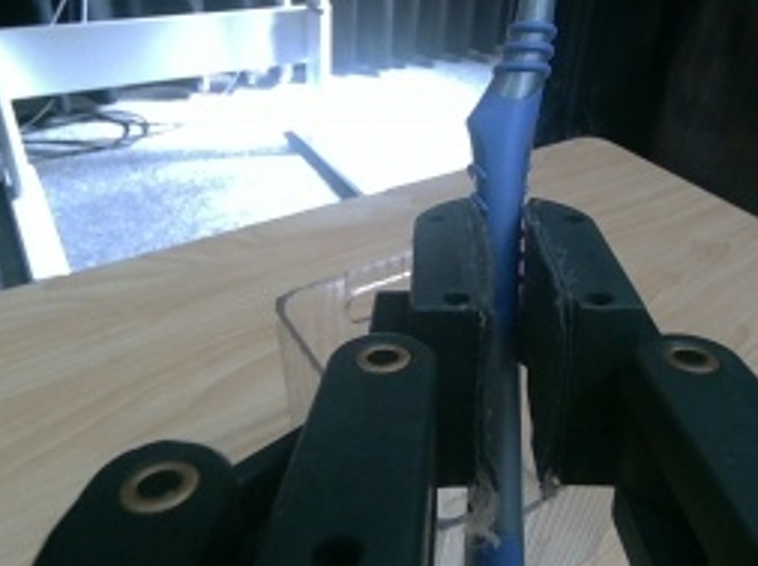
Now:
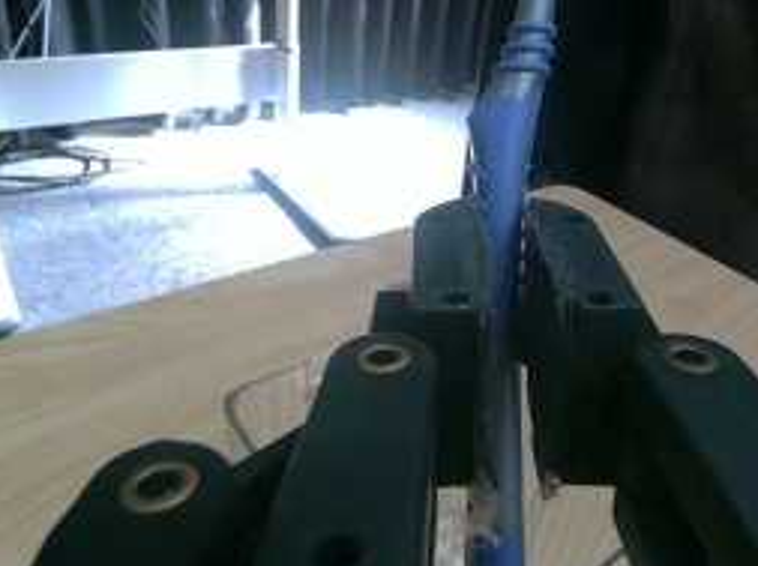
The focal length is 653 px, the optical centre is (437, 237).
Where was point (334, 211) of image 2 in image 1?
[365, 169]
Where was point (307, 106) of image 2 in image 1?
[338, 68]
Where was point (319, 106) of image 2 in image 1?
[350, 68]
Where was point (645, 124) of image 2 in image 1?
[678, 81]
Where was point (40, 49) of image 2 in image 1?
[79, 14]
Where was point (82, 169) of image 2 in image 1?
[122, 132]
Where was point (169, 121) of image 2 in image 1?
[204, 84]
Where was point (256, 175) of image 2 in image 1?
[289, 137]
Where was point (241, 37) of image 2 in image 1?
out of view
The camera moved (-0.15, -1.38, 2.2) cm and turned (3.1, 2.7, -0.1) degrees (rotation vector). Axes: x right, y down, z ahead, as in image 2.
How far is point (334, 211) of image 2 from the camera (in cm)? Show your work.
Match in image 1: (365, 169)
Lens distortion: small
Corrected for the turn = (365, 169) rotated by (-3.1, -2.7, 0.1) degrees = (334, 204)
Parallax in y = 204 - 211 = -7 px, too small to triangulate
Depth by eye ≈ 176.7 cm
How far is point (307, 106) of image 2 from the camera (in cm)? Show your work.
Match in image 1: (338, 68)
Lens distortion: small
Corrected for the turn = (338, 68) rotated by (-3.1, -2.7, 0.1) degrees = (308, 104)
Parallax in y = 104 - 106 = -2 px, too small to triangulate
Depth by eye ≈ 239.1 cm
